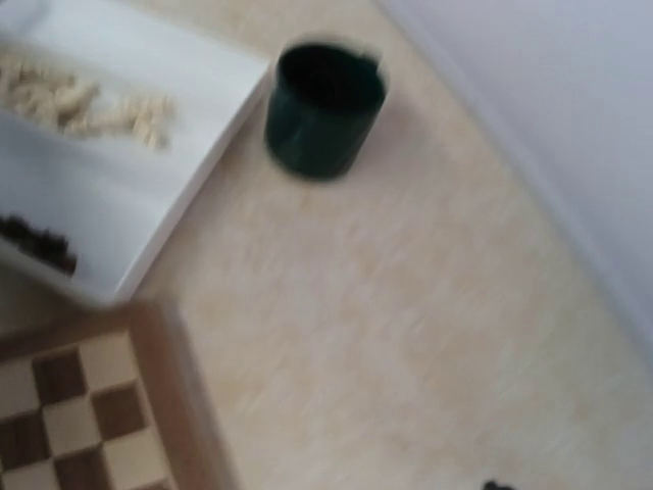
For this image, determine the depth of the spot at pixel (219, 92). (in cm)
roughly 47.1 cm
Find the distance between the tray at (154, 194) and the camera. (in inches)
roughly 15.6 in
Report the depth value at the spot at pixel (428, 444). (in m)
roughly 0.353 m
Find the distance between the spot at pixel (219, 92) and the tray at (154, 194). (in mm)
roughly 132 mm
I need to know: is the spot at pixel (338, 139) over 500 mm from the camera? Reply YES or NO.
NO
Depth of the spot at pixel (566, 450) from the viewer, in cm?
roughly 37.4 cm
